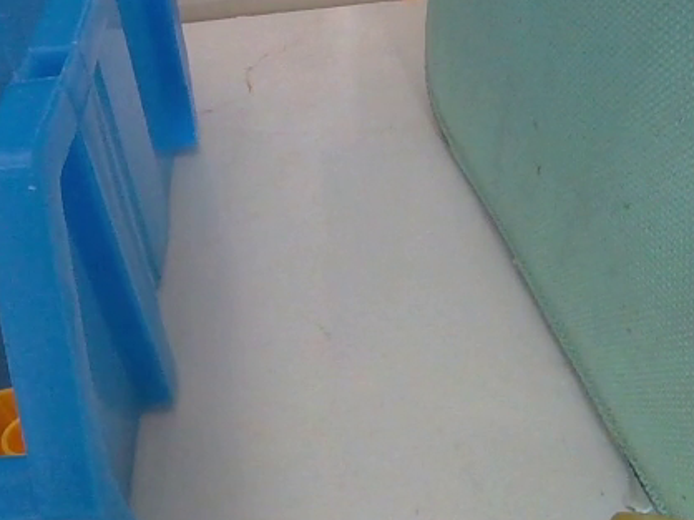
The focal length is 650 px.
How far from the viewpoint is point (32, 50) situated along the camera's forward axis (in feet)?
0.412

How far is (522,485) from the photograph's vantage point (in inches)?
7.06

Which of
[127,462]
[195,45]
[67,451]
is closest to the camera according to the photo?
[67,451]

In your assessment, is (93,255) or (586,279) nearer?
(93,255)

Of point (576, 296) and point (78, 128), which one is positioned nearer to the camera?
point (78, 128)

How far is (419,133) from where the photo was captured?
0.301 metres

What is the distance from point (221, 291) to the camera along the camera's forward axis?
232mm

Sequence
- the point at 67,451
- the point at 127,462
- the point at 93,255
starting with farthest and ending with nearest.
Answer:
the point at 127,462 > the point at 93,255 > the point at 67,451

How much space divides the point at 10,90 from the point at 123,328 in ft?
0.234

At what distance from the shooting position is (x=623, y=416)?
18.2cm

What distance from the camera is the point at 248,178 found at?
0.279 metres

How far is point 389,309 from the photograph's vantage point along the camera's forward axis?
225 mm

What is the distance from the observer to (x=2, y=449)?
15.8 cm

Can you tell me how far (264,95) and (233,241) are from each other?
0.350 feet

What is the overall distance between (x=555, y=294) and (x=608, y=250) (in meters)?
0.033

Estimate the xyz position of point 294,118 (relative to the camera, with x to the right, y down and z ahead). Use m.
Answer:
(-0.025, -0.066, 0.312)

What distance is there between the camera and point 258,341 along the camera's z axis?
0.216 m

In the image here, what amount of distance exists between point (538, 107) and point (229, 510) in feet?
0.494

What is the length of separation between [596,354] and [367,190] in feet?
0.379

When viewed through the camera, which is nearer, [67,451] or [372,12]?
[67,451]

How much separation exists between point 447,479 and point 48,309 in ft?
0.395

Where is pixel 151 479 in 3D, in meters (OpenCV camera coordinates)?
(-0.056, 0.063, 0.179)

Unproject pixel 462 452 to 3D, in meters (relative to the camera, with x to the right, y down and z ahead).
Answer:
(0.033, 0.055, 0.187)
